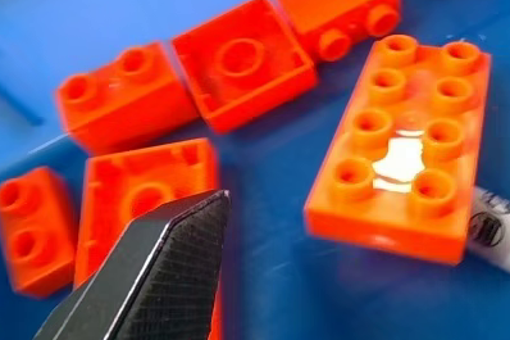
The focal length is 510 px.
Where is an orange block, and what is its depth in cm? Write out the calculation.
Location: (408, 144)
Edges: (338, 129), (477, 157)
Size in pixels = √((477 - 338)² + (157 - 129)²) = 142 px
True size ≈ 3.2 cm
Distance from the camera = focal length · true size / size in pixels = 510 · 3.2 / 142 = 11.5 cm
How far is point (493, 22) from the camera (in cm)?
15.0
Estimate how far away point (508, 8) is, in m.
0.151
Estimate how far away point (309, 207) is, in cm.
10.6
